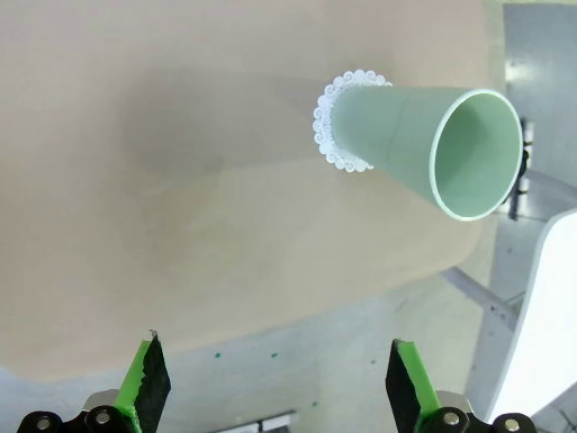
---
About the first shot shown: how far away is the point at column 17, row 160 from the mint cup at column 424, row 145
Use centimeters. 30.8 centimetres
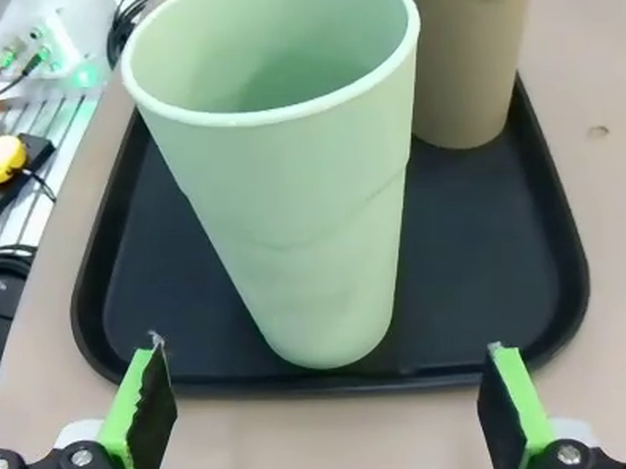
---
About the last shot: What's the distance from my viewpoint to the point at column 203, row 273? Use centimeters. 30.1 centimetres
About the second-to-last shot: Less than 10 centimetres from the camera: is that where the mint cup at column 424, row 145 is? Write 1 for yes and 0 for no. 0
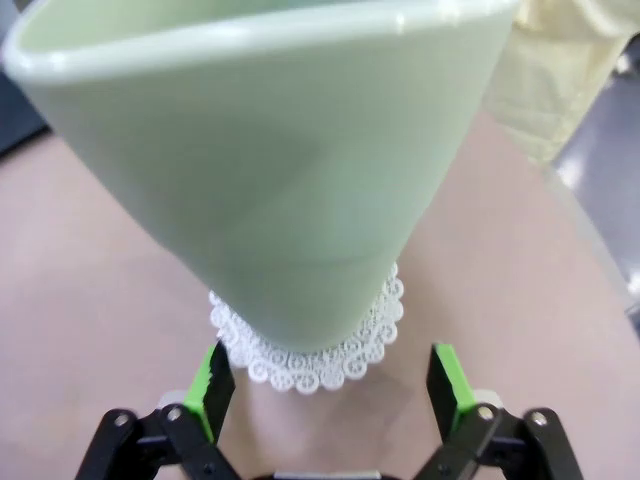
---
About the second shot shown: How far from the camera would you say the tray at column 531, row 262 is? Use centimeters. 27.8 centimetres
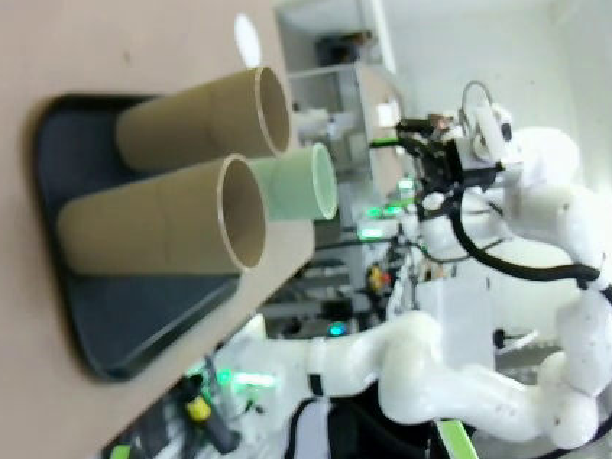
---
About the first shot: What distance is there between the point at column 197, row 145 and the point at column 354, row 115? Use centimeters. 13.3 centimetres
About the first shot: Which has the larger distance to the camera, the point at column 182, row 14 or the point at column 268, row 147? the point at column 268, row 147
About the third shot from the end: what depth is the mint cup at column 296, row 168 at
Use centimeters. 14.2 centimetres
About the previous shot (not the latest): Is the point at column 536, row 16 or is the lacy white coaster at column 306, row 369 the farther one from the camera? the point at column 536, row 16
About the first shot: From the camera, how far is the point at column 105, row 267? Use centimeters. 34.1 centimetres
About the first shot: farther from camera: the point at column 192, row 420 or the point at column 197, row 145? the point at column 192, row 420
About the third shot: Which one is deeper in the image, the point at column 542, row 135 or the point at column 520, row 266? the point at column 542, row 135
